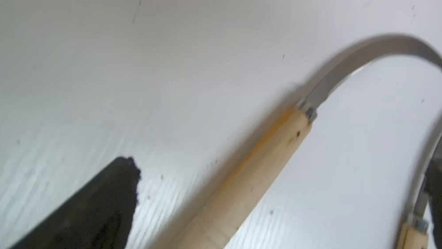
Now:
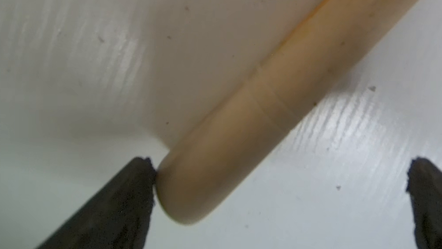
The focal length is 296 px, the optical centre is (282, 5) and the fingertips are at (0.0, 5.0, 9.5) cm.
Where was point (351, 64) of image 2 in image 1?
[256, 202]
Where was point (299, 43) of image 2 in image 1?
[228, 191]
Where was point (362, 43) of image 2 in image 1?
[262, 188]
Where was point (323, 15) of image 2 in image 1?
[241, 173]
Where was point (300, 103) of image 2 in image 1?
[229, 230]
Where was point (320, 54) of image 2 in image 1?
[239, 197]
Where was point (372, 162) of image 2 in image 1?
out of view
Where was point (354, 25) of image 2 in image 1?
[257, 177]
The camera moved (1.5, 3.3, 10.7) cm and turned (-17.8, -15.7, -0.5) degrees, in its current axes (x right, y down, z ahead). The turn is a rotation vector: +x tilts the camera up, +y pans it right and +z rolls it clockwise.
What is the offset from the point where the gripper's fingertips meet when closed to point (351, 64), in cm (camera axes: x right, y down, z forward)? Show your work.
In image 1: (256, 202)
Lens distortion: small, but non-square pixels can throw off triangulation
Estimated depth ~ 10.0 cm
Right of the camera ~ 2.3 cm
Down from the camera ~ 1.8 cm
Offset = (right, down, depth) - fingertips = (2.3, 1.8, 10.0) - (0.0, 5.0, 9.5) = (2.3, -3.2, 0.5) cm
Is that point where the fingertips would close? no
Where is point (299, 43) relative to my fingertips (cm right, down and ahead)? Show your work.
In image 1: (228, 191)
Lens distortion: small, but non-square pixels can throw off triangulation
Estimated depth ~ 9.8 cm
Right of the camera ~ 0.6 cm
Down from the camera ~ 1.1 cm
Offset = (right, down, depth) - fingertips = (0.6, 1.1, 9.8) - (0.0, 5.0, 9.5) = (0.6, -3.9, 0.3) cm
Is that point where the fingertips would close? no
